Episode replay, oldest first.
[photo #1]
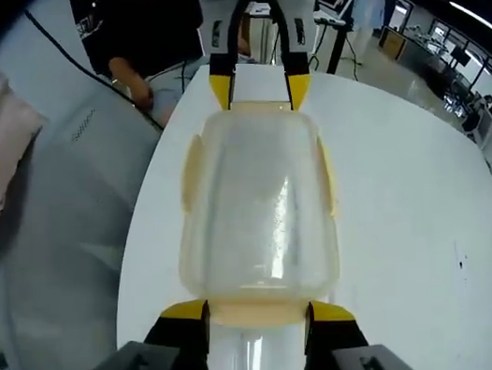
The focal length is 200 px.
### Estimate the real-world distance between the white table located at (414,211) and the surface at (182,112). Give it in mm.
456 millimetres

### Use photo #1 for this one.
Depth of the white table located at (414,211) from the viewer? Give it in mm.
243 millimetres

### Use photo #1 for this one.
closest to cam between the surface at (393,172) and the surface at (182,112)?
The surface at (393,172)

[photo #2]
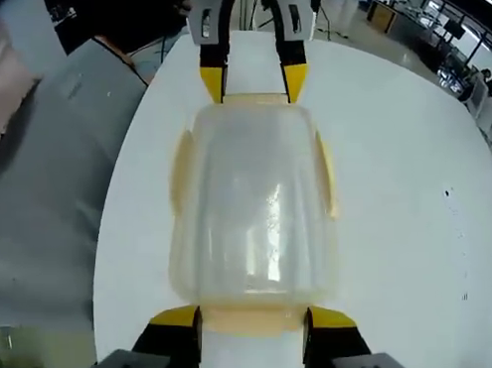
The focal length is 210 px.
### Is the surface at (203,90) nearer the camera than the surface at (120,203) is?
No

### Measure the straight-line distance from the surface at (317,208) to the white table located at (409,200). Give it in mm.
201 millimetres

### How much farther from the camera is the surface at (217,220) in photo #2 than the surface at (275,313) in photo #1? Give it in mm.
86 millimetres

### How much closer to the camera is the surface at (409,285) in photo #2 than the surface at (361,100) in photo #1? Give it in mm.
188 millimetres

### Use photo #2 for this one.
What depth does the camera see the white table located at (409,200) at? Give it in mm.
257 millimetres

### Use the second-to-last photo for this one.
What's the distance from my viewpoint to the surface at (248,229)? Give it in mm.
181 millimetres

